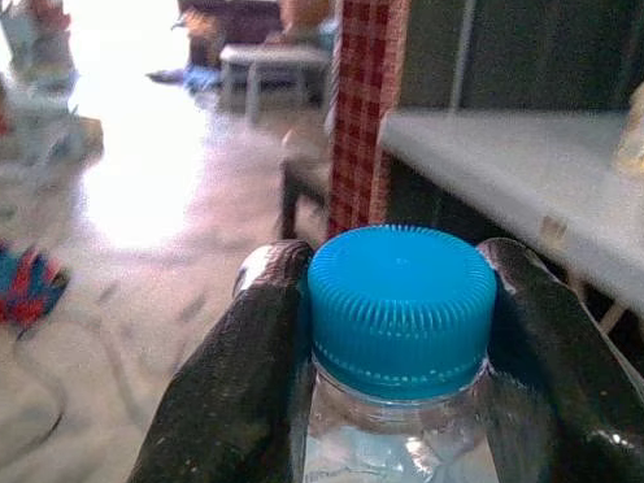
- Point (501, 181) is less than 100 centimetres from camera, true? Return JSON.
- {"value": true}
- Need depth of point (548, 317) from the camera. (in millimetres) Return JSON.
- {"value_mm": 68}
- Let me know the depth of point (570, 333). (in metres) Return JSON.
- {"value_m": 0.065}
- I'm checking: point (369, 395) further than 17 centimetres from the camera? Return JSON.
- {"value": false}
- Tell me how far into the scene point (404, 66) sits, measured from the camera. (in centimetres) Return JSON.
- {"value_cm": 74.3}
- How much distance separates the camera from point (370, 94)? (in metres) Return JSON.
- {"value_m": 0.772}
